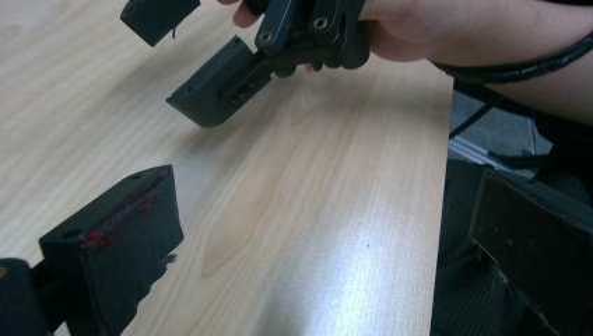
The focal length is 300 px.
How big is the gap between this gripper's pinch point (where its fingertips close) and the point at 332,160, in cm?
11.4

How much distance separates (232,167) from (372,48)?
120 millimetres

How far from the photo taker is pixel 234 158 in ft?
0.678

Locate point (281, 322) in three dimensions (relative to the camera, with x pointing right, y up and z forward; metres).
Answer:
(-0.008, -0.079, 0.155)

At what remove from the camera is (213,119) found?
133 mm

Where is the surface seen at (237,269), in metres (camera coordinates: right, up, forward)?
(-0.033, -0.055, 0.165)

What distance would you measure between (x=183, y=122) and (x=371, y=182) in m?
0.141

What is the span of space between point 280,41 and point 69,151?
15.2 centimetres

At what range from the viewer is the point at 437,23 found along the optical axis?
0.538 ft

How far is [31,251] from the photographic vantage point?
0.488ft

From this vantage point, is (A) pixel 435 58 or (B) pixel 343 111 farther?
(B) pixel 343 111

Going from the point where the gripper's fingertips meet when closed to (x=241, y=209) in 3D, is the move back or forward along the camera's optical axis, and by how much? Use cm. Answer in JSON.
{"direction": "forward", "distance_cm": 7.3}

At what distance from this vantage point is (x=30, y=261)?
14.6 centimetres

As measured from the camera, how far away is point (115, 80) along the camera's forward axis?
0.223 m

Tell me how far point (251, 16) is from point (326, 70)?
0.117 meters

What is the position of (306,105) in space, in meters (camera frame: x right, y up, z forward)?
(0.009, 0.052, 0.253)

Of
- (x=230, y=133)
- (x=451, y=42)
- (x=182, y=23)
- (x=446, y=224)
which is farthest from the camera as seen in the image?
(x=182, y=23)

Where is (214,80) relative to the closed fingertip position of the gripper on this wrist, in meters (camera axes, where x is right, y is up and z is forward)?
(-0.042, 0.043, 0.008)

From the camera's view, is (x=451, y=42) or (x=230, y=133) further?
(x=230, y=133)

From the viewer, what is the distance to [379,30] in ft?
0.600

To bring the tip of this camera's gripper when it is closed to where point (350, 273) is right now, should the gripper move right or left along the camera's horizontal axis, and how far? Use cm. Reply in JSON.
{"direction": "right", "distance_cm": 2.2}

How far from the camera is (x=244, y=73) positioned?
0.124 metres

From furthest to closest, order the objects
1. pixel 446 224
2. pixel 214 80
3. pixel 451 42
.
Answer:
pixel 446 224 > pixel 451 42 > pixel 214 80

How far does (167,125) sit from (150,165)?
35 millimetres

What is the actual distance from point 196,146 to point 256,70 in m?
0.100

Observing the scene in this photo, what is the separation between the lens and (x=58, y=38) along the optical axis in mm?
234

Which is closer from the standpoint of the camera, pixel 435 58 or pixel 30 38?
pixel 435 58
